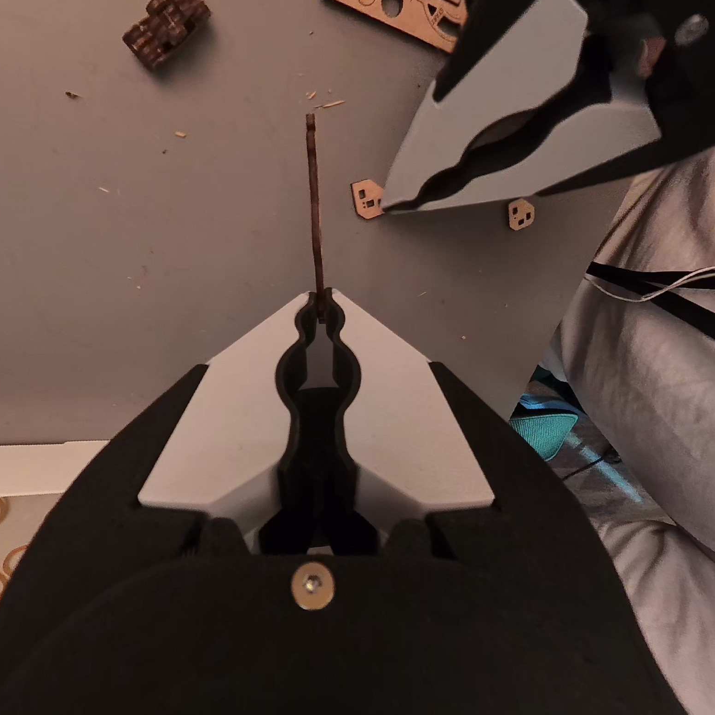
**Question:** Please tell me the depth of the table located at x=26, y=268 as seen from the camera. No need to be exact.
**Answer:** Maybe 6 in.

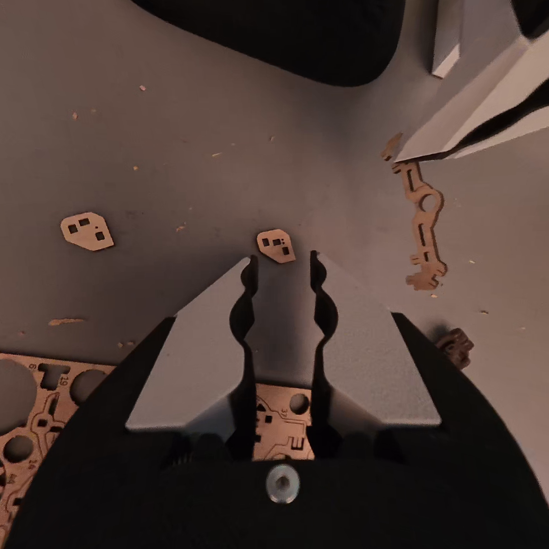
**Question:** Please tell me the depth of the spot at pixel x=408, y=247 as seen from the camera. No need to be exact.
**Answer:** Maybe 7 in.

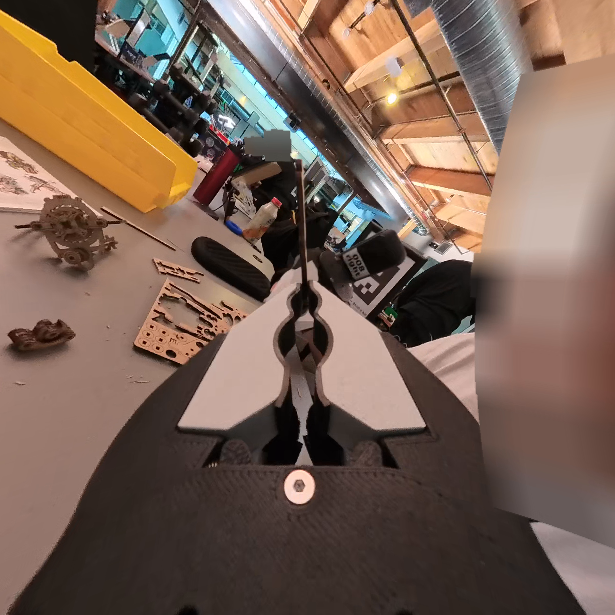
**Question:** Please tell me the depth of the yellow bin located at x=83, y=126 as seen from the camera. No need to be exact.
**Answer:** Maybe 14 in.

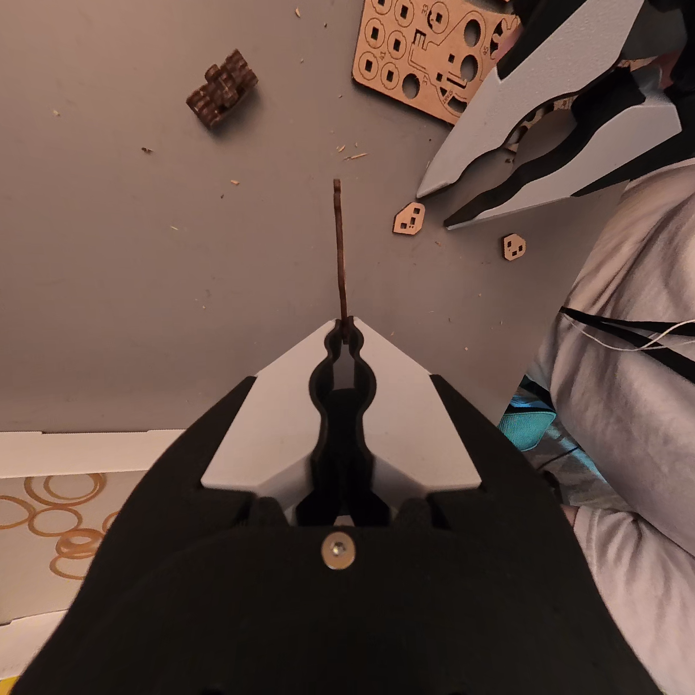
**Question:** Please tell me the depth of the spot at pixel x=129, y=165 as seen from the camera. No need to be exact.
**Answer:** Maybe 5 in.

